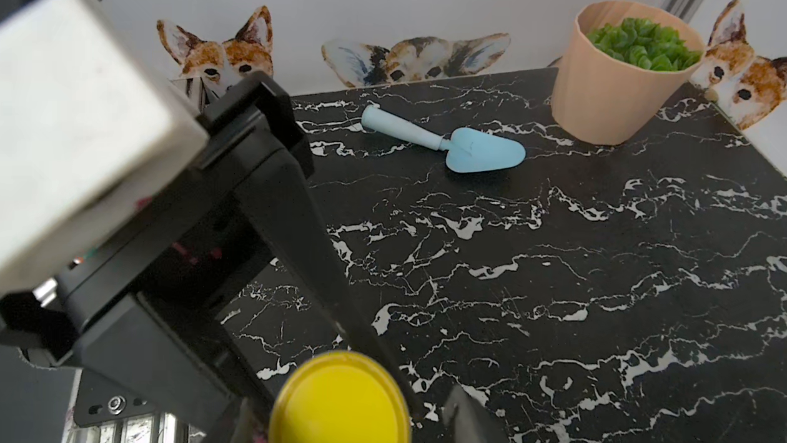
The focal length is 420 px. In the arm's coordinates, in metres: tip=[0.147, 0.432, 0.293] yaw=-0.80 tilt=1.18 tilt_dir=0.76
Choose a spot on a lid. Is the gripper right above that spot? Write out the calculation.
Lid: pixel (339, 437)
Spot straight below the gripper: (357, 420)
Offset right in the image ~ -0.003 m
Offset up in the image ~ -0.005 m
Image right, in the arm's axes = (cos(yaw), sin(yaw)) = (cos(-0.80), sin(-0.80)) = (0.697, -0.717)
Image up, in the arm's axes = (-sin(yaw), cos(yaw)) = (0.717, 0.697)
Move = offset right * image right + offset up * image up = -0.003 * (0.697, -0.717) + (-0.005) * (0.717, 0.697) = (-0.006, -0.001) m
Target = tip + move = (0.147, 0.432) + (-0.006, -0.001) = (0.141, 0.431) m
Distance to move = sqrt((-0.006)**2 + (-0.001)**2) = 0.006 m
Lined up (within 0.02 m)? 0.006 < 0.02, so yes
